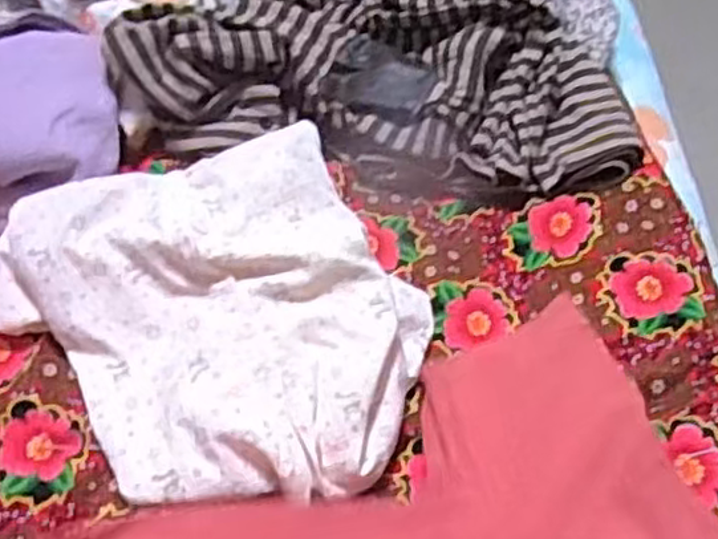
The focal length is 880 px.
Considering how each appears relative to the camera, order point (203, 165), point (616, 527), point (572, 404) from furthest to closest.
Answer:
point (203, 165), point (572, 404), point (616, 527)

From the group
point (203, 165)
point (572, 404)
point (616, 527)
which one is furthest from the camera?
point (203, 165)

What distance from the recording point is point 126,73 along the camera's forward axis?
30.22 inches

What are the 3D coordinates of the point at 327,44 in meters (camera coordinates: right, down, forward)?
(-0.030, -0.209, 0.825)

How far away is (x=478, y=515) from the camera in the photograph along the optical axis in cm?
59.0

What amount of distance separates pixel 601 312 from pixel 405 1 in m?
0.348

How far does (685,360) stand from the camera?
0.637 m

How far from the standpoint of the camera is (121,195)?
0.690 meters

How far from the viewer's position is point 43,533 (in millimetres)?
578

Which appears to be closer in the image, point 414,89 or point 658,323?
point 658,323

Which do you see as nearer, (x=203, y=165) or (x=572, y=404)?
(x=572, y=404)

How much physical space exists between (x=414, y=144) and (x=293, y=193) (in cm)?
14.2

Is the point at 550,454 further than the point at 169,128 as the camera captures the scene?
No

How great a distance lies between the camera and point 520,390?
2.114 ft

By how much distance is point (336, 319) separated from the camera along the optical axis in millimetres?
636

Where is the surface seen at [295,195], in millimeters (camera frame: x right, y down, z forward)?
(-50, -57, 690)

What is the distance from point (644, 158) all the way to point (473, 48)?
177 millimetres

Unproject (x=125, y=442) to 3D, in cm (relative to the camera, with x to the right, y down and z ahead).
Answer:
(-16.1, 11.9, 60.4)

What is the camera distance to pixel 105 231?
0.680 meters

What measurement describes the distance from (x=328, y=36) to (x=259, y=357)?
0.350 meters

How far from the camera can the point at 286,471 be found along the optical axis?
23.19 inches

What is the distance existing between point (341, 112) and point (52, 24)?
272 millimetres

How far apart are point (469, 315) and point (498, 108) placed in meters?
0.200
